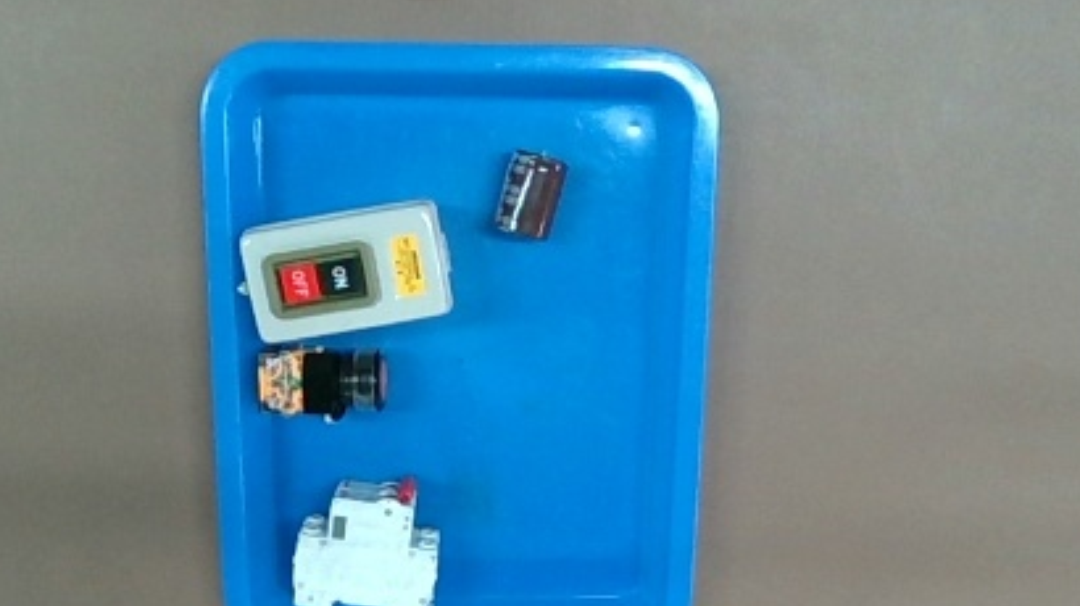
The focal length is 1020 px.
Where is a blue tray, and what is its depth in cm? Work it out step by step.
Pixel: (543, 414)
Endpoints: (212, 349), (704, 349)
Span in pixels = 704 - 212 = 492 px
True span: about 26.2 cm
Depth = focal length * true span / span in pixels = 1020 * 26.2 / 492 = 54.3 cm
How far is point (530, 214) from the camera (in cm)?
53.9
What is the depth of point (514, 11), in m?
0.532
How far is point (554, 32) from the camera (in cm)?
53.5
